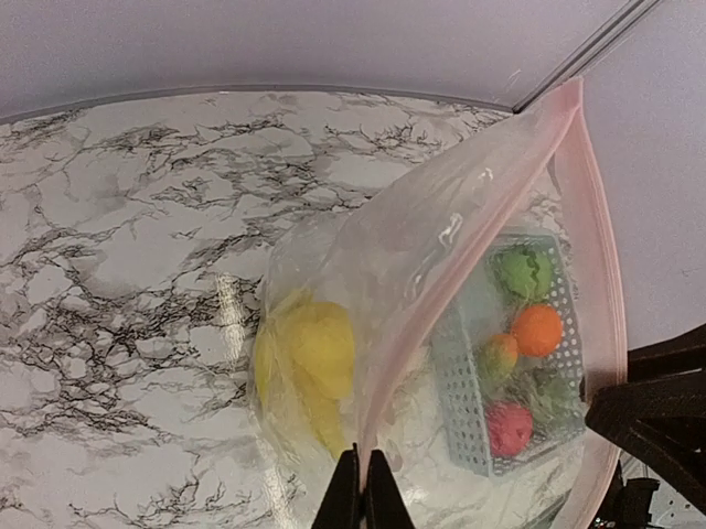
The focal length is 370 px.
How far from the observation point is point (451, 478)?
0.403 meters

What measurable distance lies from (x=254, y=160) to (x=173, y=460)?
1.174 feet

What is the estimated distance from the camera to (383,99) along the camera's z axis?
562 mm

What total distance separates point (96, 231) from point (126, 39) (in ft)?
0.801

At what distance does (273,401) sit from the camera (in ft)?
1.102

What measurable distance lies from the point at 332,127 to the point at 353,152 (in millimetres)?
50

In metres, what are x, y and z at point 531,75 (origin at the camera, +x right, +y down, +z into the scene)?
(0.343, -0.393, 0.622)

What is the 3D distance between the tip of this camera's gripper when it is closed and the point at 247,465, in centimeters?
30.0

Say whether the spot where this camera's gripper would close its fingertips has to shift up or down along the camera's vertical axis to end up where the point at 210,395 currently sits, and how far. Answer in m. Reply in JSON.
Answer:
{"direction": "down", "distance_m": 0.071}

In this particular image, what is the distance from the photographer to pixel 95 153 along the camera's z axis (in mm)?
365

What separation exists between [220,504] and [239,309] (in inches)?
8.19

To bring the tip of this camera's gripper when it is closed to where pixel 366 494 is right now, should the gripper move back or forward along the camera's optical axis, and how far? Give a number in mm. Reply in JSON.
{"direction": "back", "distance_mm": 19}

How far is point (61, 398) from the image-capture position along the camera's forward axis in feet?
0.912

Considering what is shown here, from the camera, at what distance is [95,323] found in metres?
0.317

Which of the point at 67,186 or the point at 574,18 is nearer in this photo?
the point at 67,186

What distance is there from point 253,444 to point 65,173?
38.5 centimetres

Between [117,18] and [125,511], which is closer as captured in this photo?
[125,511]

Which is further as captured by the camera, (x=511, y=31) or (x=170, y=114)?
(x=511, y=31)

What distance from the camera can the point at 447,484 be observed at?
1.312 feet

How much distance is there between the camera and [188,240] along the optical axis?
38.1 centimetres

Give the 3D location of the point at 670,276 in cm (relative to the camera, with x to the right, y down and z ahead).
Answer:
(55.0, 0.8, 50.2)

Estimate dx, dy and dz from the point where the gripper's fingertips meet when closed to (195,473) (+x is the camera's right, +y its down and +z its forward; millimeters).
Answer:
(-164, 148, 216)

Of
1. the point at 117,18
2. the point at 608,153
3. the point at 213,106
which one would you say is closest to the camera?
the point at 117,18

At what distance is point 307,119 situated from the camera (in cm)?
49.2

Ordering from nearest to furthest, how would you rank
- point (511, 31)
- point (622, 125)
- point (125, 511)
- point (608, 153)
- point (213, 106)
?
point (125, 511) → point (213, 106) → point (511, 31) → point (622, 125) → point (608, 153)

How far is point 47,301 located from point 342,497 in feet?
1.319

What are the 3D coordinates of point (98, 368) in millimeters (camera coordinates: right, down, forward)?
(-264, 98, 305)
